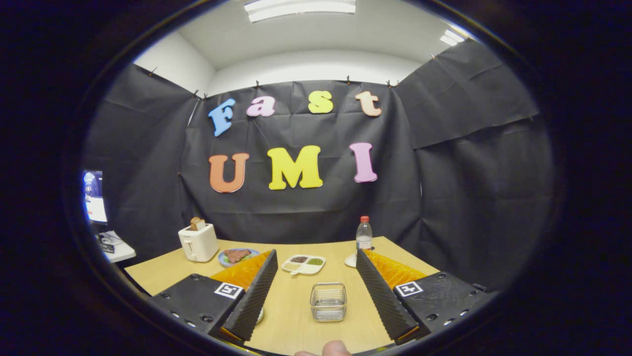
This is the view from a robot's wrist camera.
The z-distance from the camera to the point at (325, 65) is 43.7 in.
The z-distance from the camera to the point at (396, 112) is 40.4 in.
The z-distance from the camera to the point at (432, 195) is 33.0 in.
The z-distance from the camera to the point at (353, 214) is 39.3 in.
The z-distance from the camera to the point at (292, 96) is 41.0 in.
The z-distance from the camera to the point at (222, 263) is 17.9 in.
